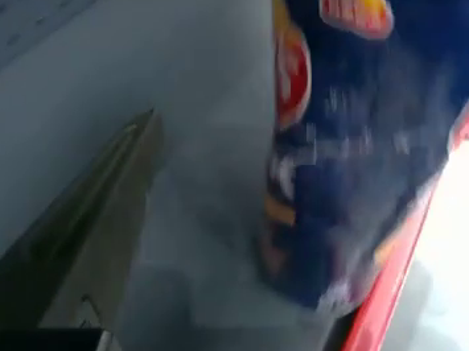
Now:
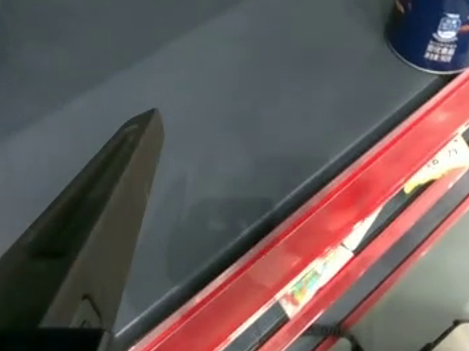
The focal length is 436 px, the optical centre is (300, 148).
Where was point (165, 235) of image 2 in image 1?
out of view
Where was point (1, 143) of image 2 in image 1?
out of view
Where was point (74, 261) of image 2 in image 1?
on the gripper
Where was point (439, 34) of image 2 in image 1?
[329, 292]
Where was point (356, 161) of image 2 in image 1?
out of view
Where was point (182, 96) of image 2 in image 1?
out of view
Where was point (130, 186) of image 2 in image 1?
on the gripper
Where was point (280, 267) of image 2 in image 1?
out of view
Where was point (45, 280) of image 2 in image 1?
on the gripper
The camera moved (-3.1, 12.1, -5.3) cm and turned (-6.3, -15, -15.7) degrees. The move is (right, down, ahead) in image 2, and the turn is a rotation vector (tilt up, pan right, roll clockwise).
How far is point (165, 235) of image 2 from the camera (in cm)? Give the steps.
In image 1: out of view, so can't triangulate
Depth ≈ 22.3 cm
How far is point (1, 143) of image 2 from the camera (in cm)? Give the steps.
In image 1: out of view, so can't triangulate
Depth ≈ 25.2 cm
